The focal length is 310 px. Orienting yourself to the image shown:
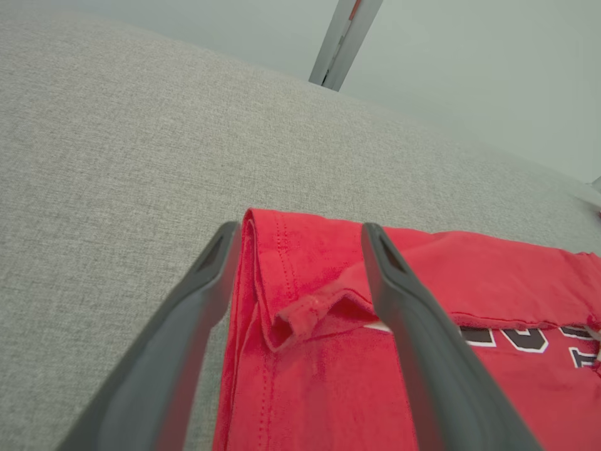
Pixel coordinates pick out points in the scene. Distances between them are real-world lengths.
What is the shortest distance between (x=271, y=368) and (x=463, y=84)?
2.561ft

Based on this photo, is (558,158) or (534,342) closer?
(534,342)

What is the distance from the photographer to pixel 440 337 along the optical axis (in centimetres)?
6.7

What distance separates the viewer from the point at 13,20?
24.6 centimetres

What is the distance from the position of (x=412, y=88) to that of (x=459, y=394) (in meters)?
0.754

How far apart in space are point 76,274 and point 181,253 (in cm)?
4.8

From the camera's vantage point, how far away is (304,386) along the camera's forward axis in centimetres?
14.1

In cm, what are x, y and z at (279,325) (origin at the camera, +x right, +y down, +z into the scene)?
(-0.9, 4.5, 14.0)

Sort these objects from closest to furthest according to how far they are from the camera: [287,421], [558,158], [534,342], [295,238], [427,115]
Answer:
[287,421] → [295,238] → [534,342] → [427,115] → [558,158]

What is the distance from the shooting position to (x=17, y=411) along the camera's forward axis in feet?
0.349

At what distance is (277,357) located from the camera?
142 mm

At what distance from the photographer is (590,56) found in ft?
2.167

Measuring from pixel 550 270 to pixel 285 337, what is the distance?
241 millimetres

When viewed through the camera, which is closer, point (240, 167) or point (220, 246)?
point (220, 246)

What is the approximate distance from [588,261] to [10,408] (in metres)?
0.394

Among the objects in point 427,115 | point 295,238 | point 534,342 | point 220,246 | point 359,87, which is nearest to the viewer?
point 220,246

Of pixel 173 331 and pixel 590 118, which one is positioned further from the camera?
pixel 590 118

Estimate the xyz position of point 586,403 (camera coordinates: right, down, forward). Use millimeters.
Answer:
(181, 113, 189)

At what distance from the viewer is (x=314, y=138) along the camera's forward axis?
0.894 ft

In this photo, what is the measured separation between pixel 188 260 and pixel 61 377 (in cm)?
7.1

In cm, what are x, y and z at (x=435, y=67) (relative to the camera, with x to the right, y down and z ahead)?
(29.8, -34.7, 65.6)

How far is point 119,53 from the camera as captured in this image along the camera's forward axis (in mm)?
261

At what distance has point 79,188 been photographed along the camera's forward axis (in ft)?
0.535
